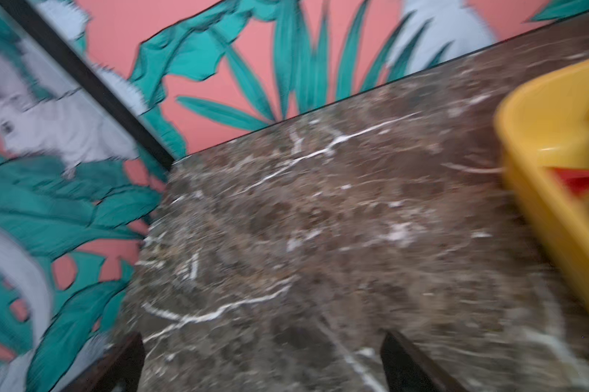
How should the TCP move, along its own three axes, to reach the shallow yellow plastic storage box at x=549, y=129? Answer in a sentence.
Move the gripper 0.257 m right, 0.044 m up and 0.161 m forward.

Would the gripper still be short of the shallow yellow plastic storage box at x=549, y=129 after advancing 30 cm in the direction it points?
no

